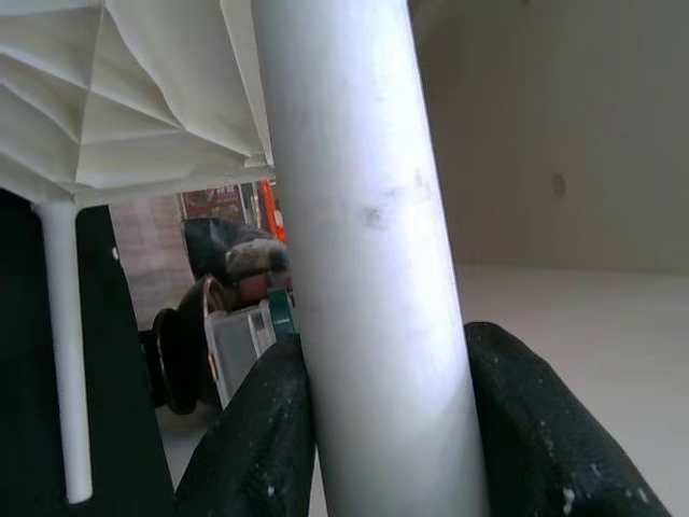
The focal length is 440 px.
- Compute the norm of the vector from the point at (x=483, y=478) to the point at (x=308, y=52). In centimetres, please. Roughly is fine. Answer in JSON.
- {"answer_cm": 8}
- Estimate the distance from the camera to the point at (x=443, y=331). In centimetres, please. Roughly is fine. Answer in JSON.
- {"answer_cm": 7}
- Is the separation between the point at (x=355, y=28) and the camera under 10 cm? Answer in JSON.
- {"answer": true}
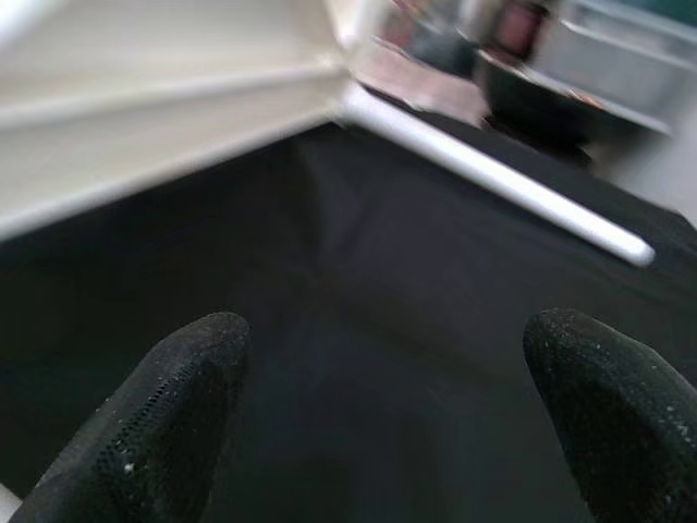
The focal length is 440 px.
- Compute the norm of the vector from the point at (x=317, y=266) to the point at (x=81, y=500). In centimetres, please. Roughly is fine. Answer in JSON.
- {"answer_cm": 22}
- Estimate the distance from the camera to the point at (x=631, y=501). In centimetres, please. Roughly is fine. Answer in JSON.
- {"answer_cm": 7}
- Is the separation between the point at (x=589, y=208) and the camera under 110 cm? Answer in JSON.
- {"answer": true}
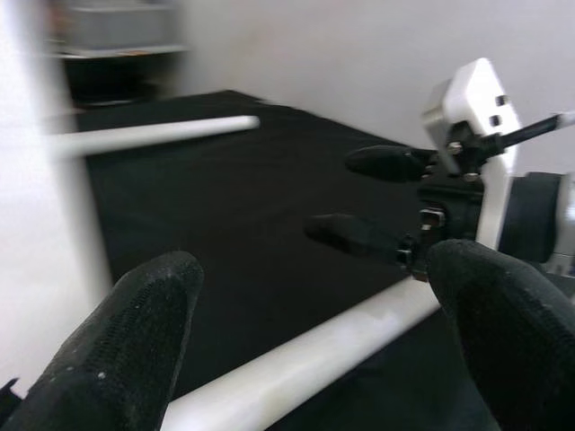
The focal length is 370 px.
- Compute the norm of the vector from the point at (x=479, y=90) to the point at (x=465, y=272). In centimetres, please. Roughly is fine. Answer in JSON.
- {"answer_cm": 14}
- Estimate the distance from the camera to the point at (x=383, y=336). In centimetres, please. Roughly is fine. Answer in JSON.
- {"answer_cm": 26}
- Is the separation between the point at (x=171, y=304) and the camera under 10 cm? Answer in JSON.
- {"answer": true}
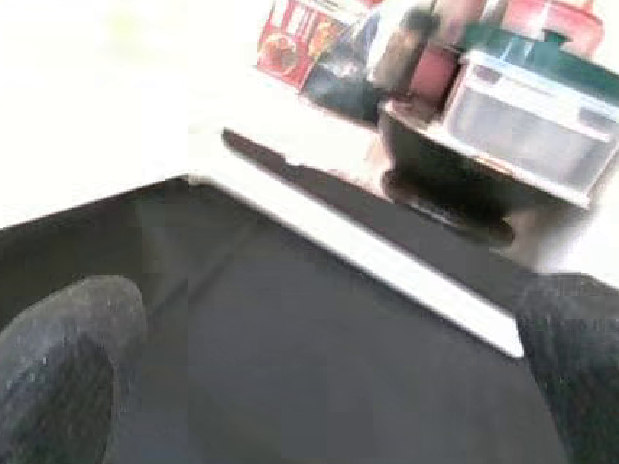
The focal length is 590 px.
- Compute the norm of the vector from the point at (x=548, y=246) to the point at (x=392, y=310). In centimetres, please. Roughly is fine. Answer in JSON.
- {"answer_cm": 53}
- Estimate the distance from the camera to the point at (x=281, y=191). In centimetres, please. Roughly is fine. Answer in JSON.
- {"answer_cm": 53}
- Is the separation between the point at (x=392, y=310) and the camera under 73 cm? Answer in JSON.
- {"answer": true}
